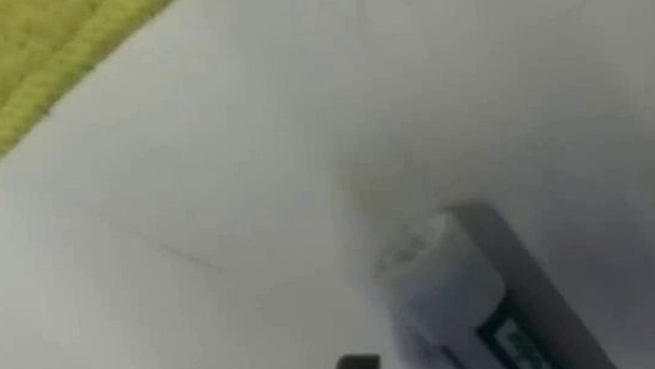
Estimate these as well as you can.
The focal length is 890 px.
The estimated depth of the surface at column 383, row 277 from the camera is 6.1 in.
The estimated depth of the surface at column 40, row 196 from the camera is 6.7 in.
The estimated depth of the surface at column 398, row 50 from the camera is 6.0 in.
